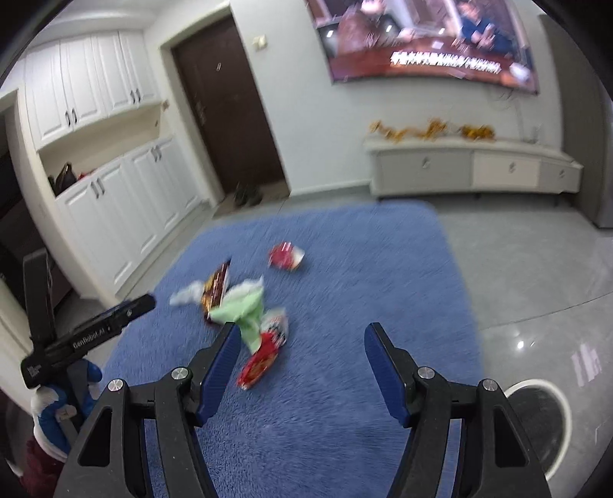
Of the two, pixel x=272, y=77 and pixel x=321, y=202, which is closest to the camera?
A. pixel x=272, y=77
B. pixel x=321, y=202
A. pixel x=272, y=77
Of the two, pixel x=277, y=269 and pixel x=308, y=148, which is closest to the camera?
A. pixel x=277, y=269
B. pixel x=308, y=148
A. pixel x=277, y=269
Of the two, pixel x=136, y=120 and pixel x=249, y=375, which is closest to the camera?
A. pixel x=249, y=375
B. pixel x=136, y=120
A. pixel x=249, y=375
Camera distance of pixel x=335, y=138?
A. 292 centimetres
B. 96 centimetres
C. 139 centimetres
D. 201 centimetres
C. 139 centimetres
